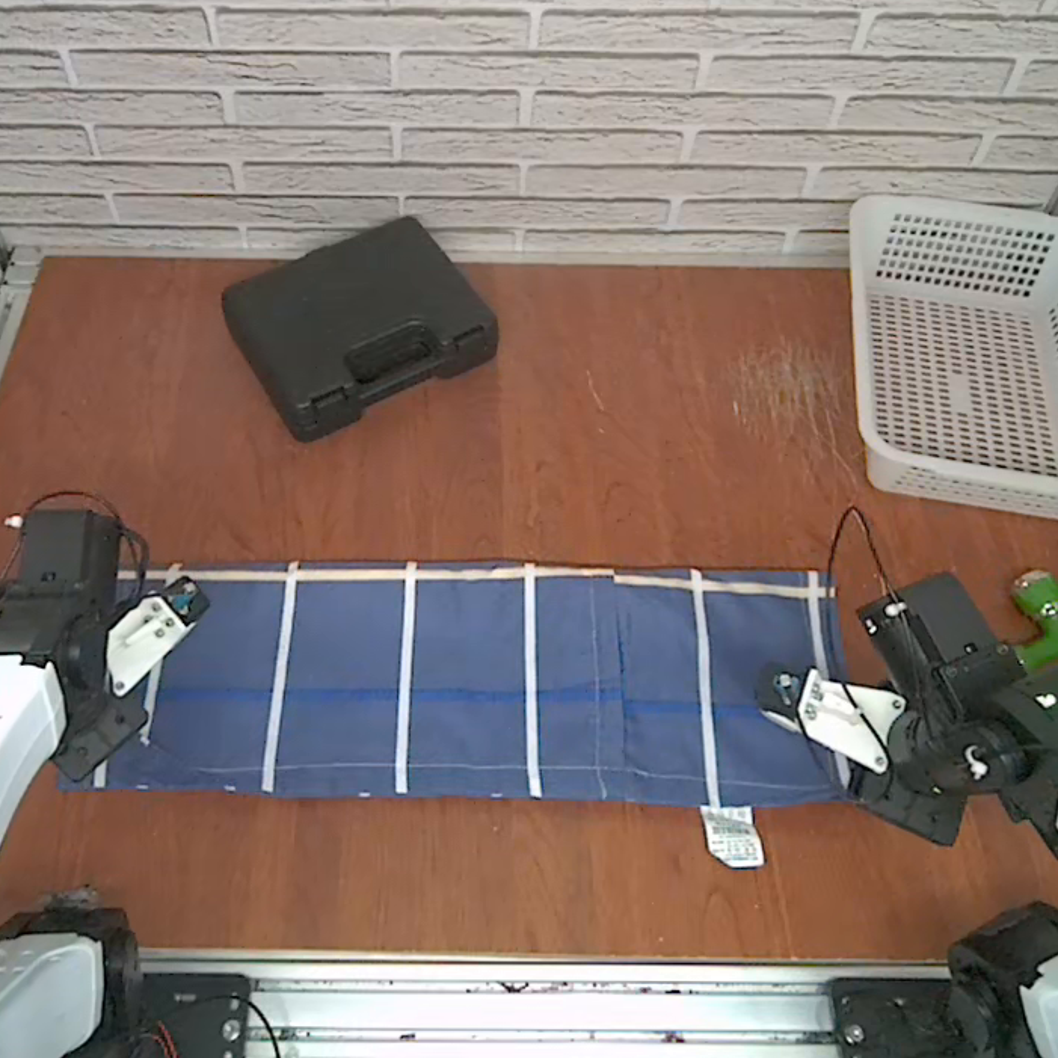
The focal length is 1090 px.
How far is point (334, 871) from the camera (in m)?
0.827
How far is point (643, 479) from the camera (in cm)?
105.7
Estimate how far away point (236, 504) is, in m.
1.028
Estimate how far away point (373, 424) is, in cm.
108.9
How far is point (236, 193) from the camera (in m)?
1.205
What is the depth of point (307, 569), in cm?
97.3
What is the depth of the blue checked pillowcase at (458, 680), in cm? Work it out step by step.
Opposite edges: (458, 563), (458, 796)
True size ≈ 19.2 cm
Apparent size = 796 − 563 = 233 px
Distance from the camera = focal length × true size ÷ apparent size = 1090 × 19.2 ÷ 233 = 89.8 cm
